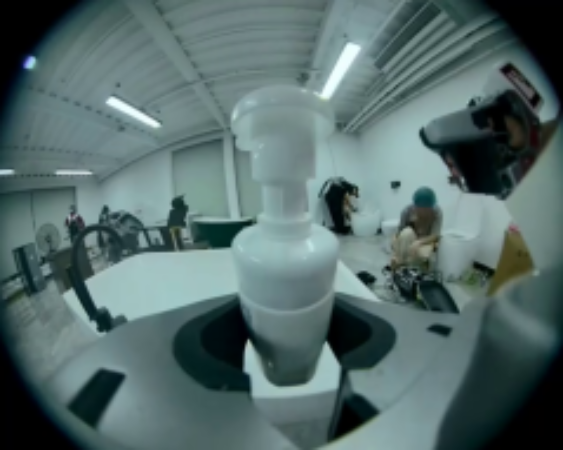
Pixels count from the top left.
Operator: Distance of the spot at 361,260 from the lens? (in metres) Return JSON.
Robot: {"value_m": 1.77}
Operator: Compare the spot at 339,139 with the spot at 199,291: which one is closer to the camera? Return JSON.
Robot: {"value": "spot at 199,291"}
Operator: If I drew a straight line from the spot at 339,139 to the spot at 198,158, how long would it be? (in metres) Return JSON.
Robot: {"value_m": 3.60}
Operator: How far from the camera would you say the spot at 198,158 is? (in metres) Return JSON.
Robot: {"value_m": 2.86}
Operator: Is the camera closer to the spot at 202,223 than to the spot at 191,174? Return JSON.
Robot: {"value": true}
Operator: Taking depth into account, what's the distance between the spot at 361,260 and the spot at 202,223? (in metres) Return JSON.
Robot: {"value_m": 2.81}
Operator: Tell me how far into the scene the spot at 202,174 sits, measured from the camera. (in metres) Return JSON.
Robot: {"value_m": 2.94}
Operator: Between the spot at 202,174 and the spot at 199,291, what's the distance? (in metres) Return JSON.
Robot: {"value_m": 3.38}
